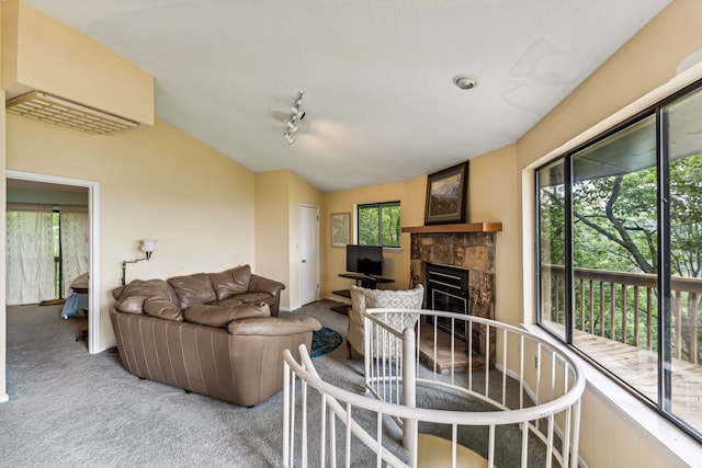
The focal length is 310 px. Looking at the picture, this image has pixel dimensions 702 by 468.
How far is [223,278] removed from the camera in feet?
16.2

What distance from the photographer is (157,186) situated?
4363mm

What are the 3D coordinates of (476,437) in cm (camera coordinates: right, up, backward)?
(89, -145, -216)

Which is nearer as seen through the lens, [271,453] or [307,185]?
[271,453]

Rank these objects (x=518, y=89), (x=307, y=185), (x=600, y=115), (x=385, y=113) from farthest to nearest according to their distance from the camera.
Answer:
(x=307, y=185) → (x=385, y=113) → (x=518, y=89) → (x=600, y=115)

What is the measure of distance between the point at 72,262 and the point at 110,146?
3.96m

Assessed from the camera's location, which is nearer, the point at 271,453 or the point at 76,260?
the point at 271,453

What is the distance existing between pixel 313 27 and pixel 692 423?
2.78 meters

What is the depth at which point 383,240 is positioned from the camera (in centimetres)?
557

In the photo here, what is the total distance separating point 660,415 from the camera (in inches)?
54.9

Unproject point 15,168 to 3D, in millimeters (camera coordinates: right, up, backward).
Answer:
(-3317, 651, -3023)

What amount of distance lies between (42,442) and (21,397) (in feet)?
2.89

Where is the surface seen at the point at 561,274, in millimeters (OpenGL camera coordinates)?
(1651, -319, -2400)

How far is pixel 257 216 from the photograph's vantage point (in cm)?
588

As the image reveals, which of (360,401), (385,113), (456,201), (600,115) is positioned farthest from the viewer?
(456,201)

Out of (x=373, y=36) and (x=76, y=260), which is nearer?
(x=373, y=36)

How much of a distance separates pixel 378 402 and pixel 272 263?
4.97 m

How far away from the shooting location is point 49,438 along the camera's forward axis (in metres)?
2.08

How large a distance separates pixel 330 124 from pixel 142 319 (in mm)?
2661

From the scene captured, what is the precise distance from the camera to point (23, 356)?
3395 millimetres

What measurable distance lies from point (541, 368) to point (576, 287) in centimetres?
71

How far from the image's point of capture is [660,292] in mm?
1404

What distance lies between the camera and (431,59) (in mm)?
2002
